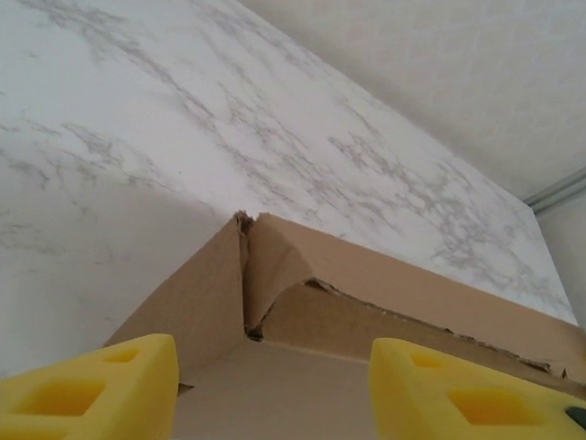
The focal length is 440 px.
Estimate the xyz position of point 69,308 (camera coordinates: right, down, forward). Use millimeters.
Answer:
(-136, 54, 254)

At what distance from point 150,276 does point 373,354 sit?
0.24m

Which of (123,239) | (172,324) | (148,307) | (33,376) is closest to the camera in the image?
(33,376)

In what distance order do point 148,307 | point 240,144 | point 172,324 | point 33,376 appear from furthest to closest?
point 240,144
point 148,307
point 172,324
point 33,376

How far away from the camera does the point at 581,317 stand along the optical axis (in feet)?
2.61

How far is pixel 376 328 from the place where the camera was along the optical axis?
0.16 meters

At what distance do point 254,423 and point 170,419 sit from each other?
0.532ft

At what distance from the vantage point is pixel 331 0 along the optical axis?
587 millimetres

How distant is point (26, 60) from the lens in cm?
32.1

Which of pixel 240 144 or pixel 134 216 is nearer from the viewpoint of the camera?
pixel 134 216

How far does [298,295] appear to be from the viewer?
141 millimetres

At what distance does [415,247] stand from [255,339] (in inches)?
17.13

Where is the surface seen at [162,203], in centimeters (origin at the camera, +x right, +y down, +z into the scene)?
(-10.3, -1.3, 33.6)

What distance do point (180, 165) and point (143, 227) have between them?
7.5cm

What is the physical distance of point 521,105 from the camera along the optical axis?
2.432 feet

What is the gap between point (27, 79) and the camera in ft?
1.03

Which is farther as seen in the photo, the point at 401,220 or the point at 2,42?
the point at 401,220

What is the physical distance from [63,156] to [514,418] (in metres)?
0.32

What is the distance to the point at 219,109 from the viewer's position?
438 mm

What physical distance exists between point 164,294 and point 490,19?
0.62 metres

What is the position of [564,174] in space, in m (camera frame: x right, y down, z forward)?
(0.538, -0.090, 0.882)

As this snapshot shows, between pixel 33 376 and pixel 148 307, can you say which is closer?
pixel 33 376

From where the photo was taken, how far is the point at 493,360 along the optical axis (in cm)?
19.6
